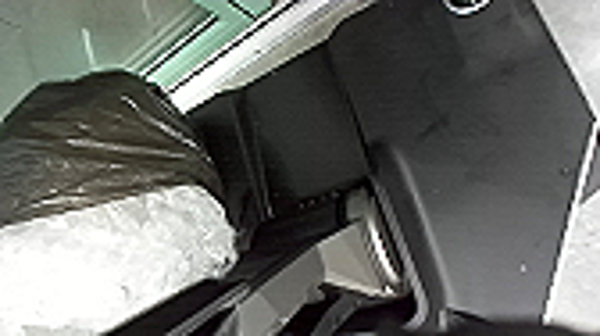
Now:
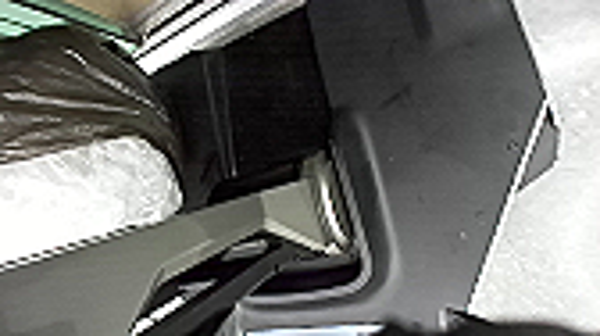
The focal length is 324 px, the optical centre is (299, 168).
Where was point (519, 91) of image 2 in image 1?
[565, 115]
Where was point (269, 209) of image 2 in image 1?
[326, 259]
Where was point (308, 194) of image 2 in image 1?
[359, 236]
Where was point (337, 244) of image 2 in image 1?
[391, 286]
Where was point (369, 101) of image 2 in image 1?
[407, 133]
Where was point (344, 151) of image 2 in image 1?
[386, 187]
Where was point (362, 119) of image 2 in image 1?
[400, 153]
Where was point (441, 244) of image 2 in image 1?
[498, 279]
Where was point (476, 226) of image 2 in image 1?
[536, 259]
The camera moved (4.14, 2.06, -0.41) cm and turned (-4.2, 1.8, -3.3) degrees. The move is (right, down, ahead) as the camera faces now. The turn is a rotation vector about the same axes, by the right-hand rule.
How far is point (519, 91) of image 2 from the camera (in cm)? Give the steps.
In image 1: (565, 115)
Lens distortion: small
Corrected for the turn = (565, 115) rotated by (4.2, -1.8, 3.3) degrees = (555, 107)
Disparity in x = 555 - 519 = 36 px
Pixels from centre = 555 - 299 = 256 px
Depth = (focal length × move right - pixels from centre × move ahead) / disparity = (324 × 4.14 - 256 × (-0.41)) / 36 = (1341.36 - (-104.96)) / 36 = 1446.32 / 36 = 40.2 cm
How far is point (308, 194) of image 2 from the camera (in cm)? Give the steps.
In image 1: (359, 236)
Lens distortion: small
Corrected for the turn = (359, 236) rotated by (4.2, -1.8, 3.3) degrees = (345, 214)
Disparity in x = 345 - 308 = 37 px
Pixels from centre = 345 - 299 = 46 px
Depth = (focal length × move right - pixels from centre × move ahead) / disparity = (324 × 4.14 - 46 × (-0.41)) / 37 = (1341.36 - (-18.86)) / 37 = 1360.22 / 37 = 36.8 cm
